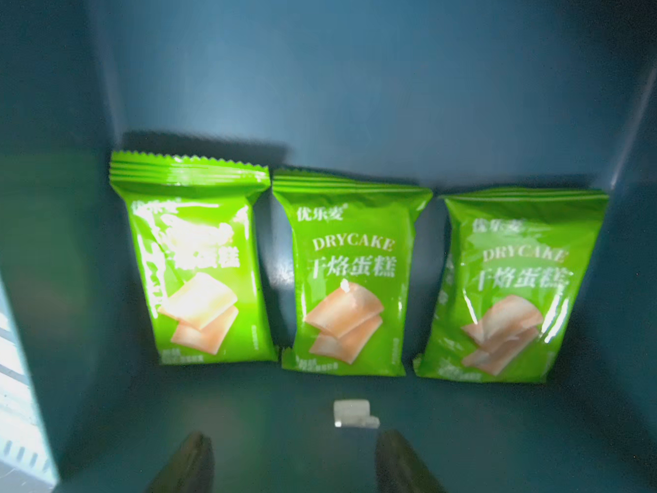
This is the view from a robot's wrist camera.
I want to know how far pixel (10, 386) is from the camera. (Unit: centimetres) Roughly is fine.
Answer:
23 cm
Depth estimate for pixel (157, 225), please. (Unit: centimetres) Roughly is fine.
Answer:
14 cm
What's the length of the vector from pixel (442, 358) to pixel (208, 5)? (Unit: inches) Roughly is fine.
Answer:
8 in
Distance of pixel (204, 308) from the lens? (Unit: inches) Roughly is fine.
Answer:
7 in
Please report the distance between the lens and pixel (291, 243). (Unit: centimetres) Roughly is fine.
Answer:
17 cm
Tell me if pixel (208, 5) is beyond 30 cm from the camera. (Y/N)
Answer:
N
